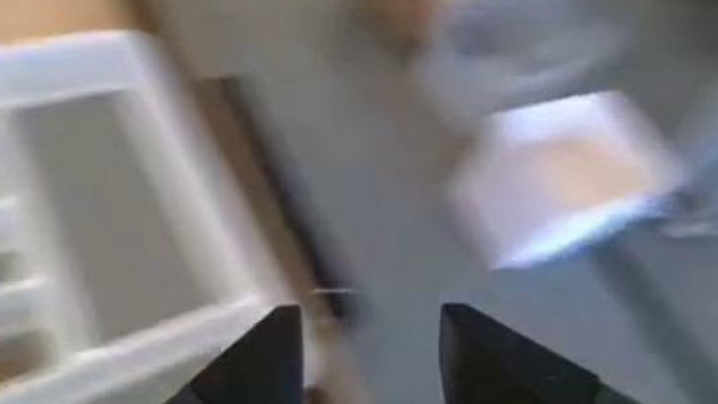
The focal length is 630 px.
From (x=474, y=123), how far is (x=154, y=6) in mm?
1353

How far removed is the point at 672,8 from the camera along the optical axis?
8.894 feet

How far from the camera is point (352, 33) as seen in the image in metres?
1.99

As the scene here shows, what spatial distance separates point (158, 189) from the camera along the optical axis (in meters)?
0.46

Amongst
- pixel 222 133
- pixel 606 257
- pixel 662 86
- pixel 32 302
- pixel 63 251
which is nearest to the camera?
pixel 32 302

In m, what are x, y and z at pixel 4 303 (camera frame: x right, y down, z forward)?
(-0.217, 0.062, 0.366)

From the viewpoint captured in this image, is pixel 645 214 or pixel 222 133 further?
pixel 645 214

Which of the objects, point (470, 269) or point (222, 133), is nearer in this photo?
point (222, 133)

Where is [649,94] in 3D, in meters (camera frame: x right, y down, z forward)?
(1.015, -0.375, 2.308)

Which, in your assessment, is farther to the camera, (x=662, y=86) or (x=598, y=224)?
(x=662, y=86)

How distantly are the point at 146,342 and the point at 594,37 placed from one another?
79.95 inches

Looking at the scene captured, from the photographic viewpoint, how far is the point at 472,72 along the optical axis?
1.74 m

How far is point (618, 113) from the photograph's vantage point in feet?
5.79

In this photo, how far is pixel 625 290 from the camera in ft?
5.91

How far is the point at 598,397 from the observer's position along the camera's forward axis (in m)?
0.07

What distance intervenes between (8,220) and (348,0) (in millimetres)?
1827

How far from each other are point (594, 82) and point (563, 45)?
29.3cm

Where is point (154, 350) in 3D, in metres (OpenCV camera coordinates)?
(-0.124, 0.090, 0.369)

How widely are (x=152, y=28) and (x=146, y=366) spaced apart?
1.029 feet

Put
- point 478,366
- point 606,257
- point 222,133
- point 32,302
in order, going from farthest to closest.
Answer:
point 606,257, point 222,133, point 32,302, point 478,366

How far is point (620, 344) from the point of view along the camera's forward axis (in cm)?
169.0

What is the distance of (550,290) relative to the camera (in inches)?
67.02

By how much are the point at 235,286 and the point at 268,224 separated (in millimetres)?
67
